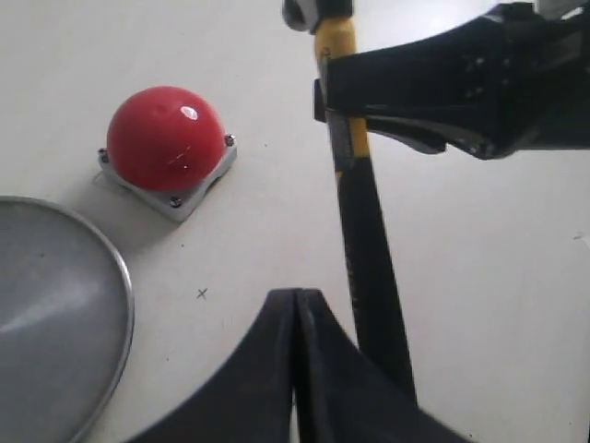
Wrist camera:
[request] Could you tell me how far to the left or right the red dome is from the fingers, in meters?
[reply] 0.096 m left
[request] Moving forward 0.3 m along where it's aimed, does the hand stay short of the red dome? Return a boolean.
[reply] False
